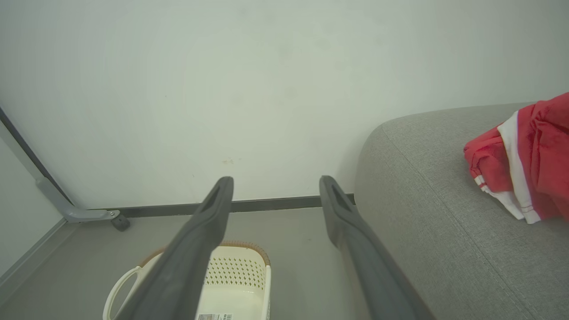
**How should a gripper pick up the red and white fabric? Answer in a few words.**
Pinch a fold and lift gently.

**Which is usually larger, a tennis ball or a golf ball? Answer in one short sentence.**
A tennis ball is larger than a golf ball.

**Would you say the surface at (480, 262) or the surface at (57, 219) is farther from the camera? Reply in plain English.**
It would be the surface at (57, 219).

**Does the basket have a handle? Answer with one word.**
Yes

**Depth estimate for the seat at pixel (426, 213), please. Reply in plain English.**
It's about 28.4 centimetres away.

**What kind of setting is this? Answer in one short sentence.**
It is an indoor space with a plain pale wall and a grey floor.

